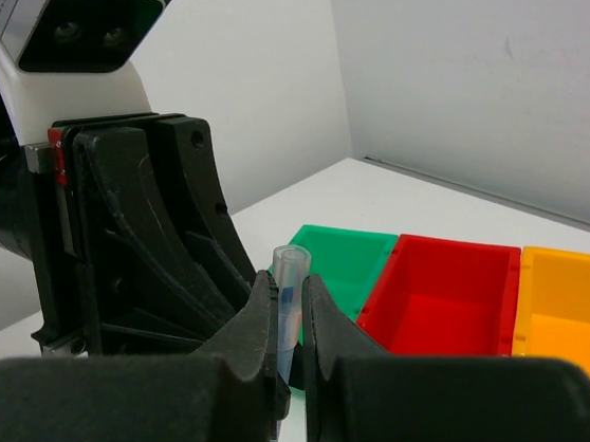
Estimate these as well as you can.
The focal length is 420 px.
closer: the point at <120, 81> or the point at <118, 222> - the point at <118, 222>
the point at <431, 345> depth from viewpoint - 409 mm
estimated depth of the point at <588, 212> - 582 mm
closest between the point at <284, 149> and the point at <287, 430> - the point at <287, 430>
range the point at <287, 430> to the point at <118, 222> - 299 mm
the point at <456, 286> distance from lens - 437 mm
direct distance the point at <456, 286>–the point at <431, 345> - 70 mm
